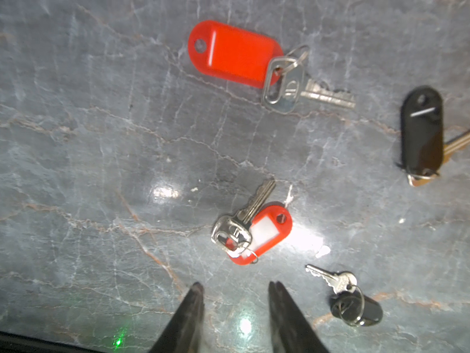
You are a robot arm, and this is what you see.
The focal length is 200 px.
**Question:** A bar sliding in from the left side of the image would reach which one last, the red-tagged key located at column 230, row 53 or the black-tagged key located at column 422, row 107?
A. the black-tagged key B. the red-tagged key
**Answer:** A

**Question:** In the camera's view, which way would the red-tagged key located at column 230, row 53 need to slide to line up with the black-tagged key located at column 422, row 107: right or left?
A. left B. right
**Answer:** B

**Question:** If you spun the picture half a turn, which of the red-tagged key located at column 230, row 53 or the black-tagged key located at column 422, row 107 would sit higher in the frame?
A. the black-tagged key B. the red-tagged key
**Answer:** A

